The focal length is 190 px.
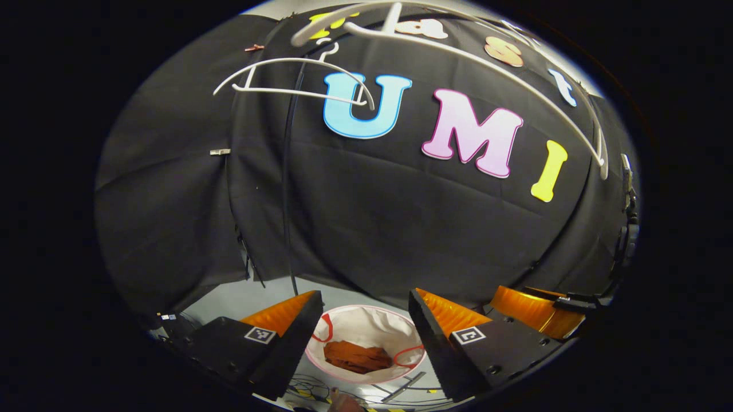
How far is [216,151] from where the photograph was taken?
0.596 m

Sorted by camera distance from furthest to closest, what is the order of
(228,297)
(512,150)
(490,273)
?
(228,297) > (490,273) > (512,150)

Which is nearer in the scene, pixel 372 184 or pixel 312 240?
pixel 372 184

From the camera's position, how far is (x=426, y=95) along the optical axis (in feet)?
1.535

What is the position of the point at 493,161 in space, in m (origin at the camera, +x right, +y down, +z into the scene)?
(0.430, -0.183, 0.486)

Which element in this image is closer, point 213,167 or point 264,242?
point 213,167

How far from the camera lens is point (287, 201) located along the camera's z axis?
487 millimetres

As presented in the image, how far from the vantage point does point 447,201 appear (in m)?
0.589

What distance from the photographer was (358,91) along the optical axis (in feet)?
1.675

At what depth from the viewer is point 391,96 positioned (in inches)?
19.36

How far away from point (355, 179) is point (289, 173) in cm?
31.1

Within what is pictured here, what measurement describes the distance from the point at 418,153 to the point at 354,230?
444 mm

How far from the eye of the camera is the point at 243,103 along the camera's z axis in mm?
612

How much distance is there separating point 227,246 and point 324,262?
60.0cm

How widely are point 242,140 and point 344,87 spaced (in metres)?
0.566

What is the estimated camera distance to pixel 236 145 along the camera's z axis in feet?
2.268

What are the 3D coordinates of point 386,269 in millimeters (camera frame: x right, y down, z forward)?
(96, 323, 821)

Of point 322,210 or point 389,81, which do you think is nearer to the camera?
point 389,81

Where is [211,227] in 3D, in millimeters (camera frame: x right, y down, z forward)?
(-817, 110, 709)

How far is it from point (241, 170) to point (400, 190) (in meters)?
0.771

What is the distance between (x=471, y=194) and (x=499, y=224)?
0.577 ft

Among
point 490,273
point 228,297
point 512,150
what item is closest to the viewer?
point 512,150

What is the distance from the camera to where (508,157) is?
0.455 m
